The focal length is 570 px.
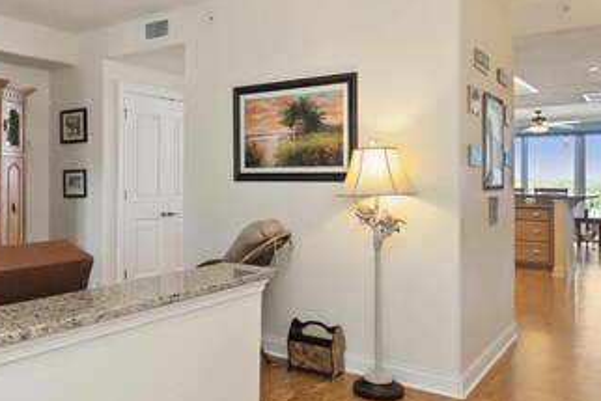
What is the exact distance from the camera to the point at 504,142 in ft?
15.0

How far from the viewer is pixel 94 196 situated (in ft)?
16.8

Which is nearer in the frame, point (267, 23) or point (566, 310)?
point (267, 23)

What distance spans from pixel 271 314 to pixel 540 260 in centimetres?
486

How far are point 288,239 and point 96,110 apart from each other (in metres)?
2.51

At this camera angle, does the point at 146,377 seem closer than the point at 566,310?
Yes

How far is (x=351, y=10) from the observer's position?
377cm

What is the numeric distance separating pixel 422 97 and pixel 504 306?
1.88m

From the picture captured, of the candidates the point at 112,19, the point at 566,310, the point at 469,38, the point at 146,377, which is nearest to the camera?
the point at 146,377

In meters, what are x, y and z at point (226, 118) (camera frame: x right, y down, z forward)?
(-0.57, -0.62, 4.26)

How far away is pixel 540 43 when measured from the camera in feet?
17.6

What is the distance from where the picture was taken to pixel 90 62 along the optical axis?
5.15 metres

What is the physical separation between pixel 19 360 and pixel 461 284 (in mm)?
2730

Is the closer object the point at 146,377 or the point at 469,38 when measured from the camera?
the point at 146,377

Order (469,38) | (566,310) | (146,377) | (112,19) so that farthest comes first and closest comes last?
(566,310) > (112,19) > (469,38) > (146,377)

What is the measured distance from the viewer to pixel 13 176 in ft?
15.0

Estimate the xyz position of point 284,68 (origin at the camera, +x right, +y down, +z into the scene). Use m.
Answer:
(-0.13, -0.92, 4.01)

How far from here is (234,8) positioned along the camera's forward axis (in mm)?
4233

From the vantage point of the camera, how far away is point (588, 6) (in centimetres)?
454

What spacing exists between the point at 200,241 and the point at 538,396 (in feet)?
8.07

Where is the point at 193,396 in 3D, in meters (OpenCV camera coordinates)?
(-0.37, 0.66, 1.87)

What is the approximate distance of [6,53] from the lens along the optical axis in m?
4.67

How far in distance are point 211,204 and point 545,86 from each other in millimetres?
5686
